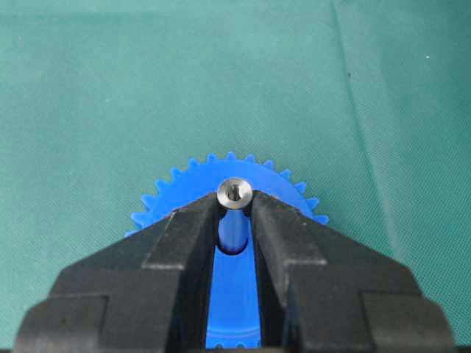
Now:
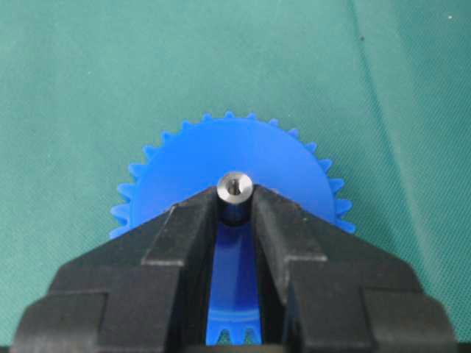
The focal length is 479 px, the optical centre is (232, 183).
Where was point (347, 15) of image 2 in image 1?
[336, 54]
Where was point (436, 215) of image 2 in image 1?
[409, 232]
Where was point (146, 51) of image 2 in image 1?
[157, 82]
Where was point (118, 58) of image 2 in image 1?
[133, 88]
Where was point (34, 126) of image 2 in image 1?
[58, 146]
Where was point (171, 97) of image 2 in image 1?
[179, 123]
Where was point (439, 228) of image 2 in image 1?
[412, 244]
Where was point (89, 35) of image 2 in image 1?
[108, 67]
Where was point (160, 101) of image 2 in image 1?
[169, 126]
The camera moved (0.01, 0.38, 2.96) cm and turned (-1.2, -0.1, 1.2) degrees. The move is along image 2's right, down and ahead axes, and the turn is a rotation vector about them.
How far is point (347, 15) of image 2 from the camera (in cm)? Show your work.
Match in image 1: (336, 54)
Lens distortion: small
With the camera's turn undone = (336, 54) rotated by (1.2, 0.1, -1.2) degrees = (335, 41)
Parallax in y = 41 - 15 = 26 px
Pixels from centre = 41 - 183 = -142 px
Depth = (focal length × move down - pixels from centre × move ahead) / parallax = (479 × 0.38 - (-142) × 2.96) / 26 = (182.02 - (-420.32)) / 26 = 602.34 / 26 = 23.2 cm
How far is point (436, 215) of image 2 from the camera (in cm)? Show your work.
Match in image 1: (409, 232)
Lens distortion: small
With the camera's turn undone = (409, 232) rotated by (1.2, 0.1, -1.2) degrees = (411, 218)
Parallax in x = 411 - 436 = -25 px
Pixels from centre = 411 - 232 = 179 px
Depth = (focal length × move right - pixels from centre × move ahead) / parallax = (479 × 0.01 - 179 × 2.96) / (-25) = (4.79 - 529.84) / (-25) = -525.05 / (-25) = 21.0 cm
